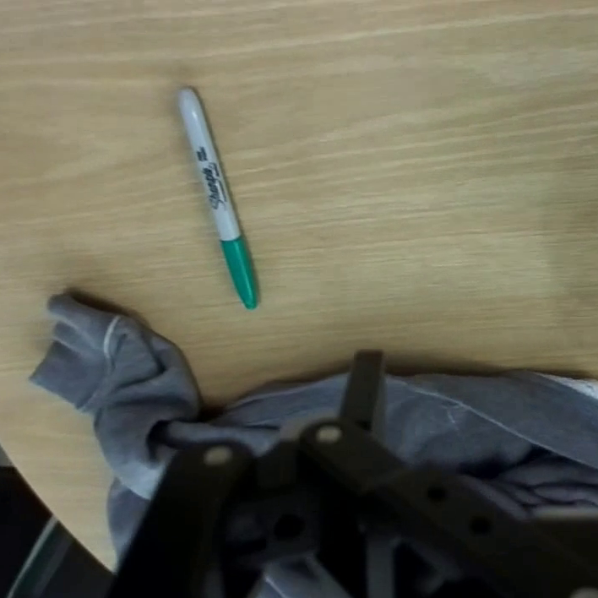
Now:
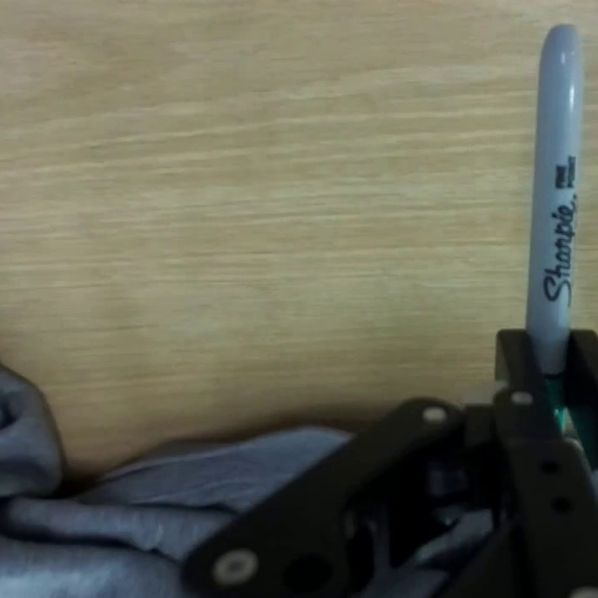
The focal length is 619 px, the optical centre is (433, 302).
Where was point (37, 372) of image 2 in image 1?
[176, 336]
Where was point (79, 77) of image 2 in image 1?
[183, 140]
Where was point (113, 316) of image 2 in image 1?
[220, 296]
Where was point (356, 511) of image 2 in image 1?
on the gripper
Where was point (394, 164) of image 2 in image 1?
[398, 181]
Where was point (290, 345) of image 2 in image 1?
[341, 312]
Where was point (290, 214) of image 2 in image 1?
[330, 221]
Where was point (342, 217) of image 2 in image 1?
[366, 220]
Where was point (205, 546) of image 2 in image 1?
on the gripper
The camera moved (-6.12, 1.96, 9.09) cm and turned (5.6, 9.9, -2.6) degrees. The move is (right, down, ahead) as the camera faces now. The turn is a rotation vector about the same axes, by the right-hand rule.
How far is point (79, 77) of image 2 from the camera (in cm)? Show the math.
Same point in image 1: (183, 140)
Lens distortion: small
Without the rotation = (183, 140) rotated by (-5.6, -9.9, 2.6) degrees = (62, 178)
Disparity in y = 178 - 77 = 101 px
Pixels from centre = 178 - 302 = -124 px
Depth = (focal length * move down - pixels from centre * move ahead) / disparity = (619 * 1.96 - (-124) * 9.09) / 101 = (1213.24 - (-1127.16)) / 101 = 2340.4 / 101 = 23.2 cm
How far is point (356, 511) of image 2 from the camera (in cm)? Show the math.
Same point in image 1: it moves with the camera, so can't triangulate
Estimated depth ~ 9.5 cm
